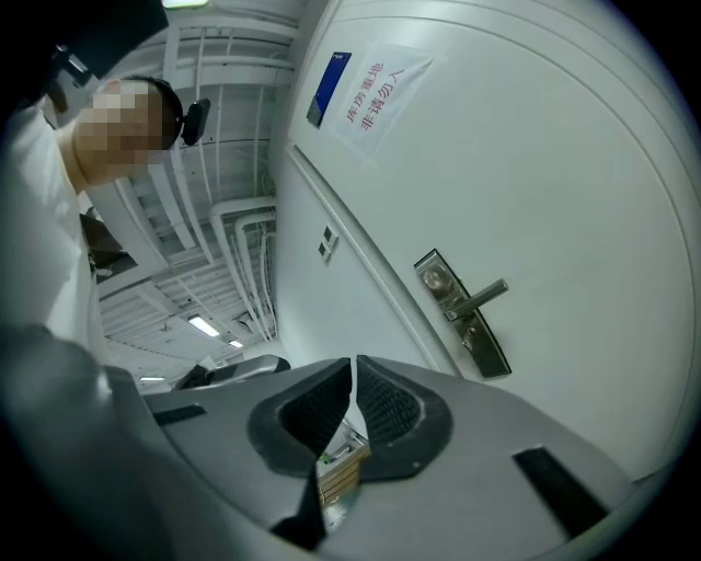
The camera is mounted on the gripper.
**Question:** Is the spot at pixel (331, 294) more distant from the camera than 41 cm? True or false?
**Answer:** True.

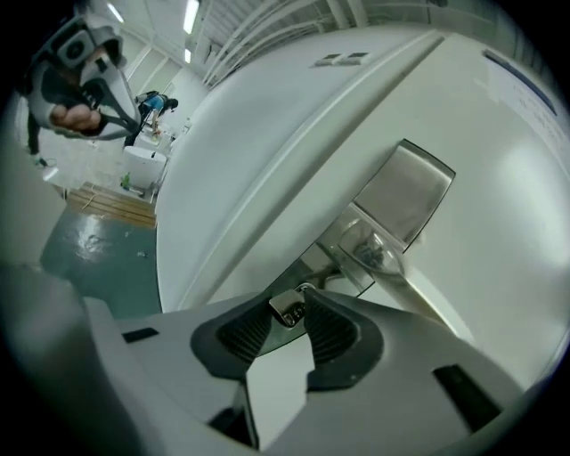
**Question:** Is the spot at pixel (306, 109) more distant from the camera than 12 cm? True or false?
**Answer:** True.

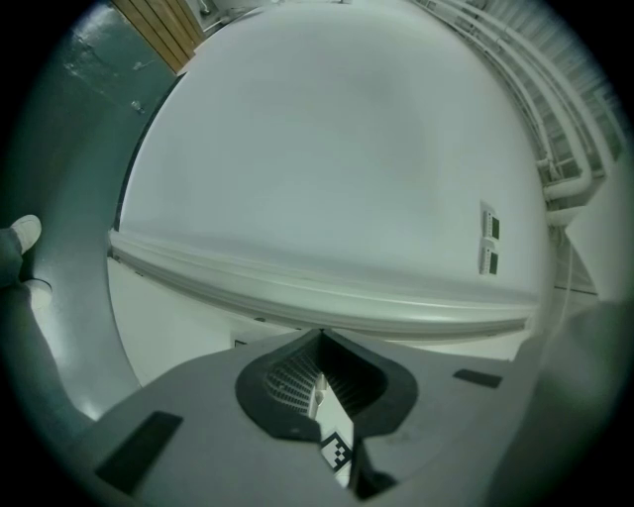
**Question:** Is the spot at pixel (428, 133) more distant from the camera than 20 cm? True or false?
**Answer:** True.

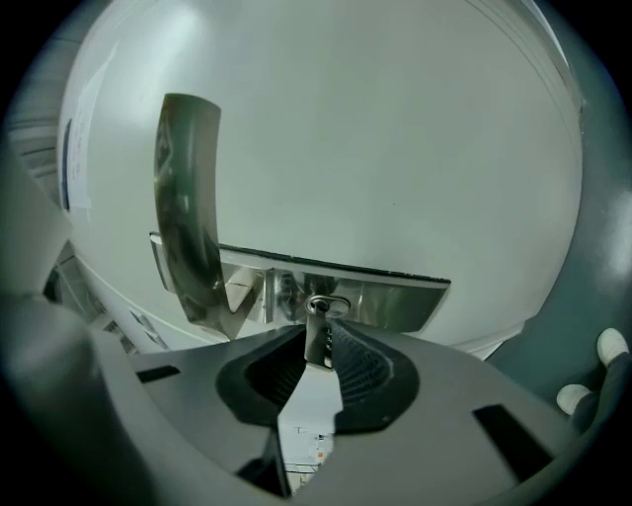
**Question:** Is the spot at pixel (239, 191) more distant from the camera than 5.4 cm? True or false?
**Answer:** True.

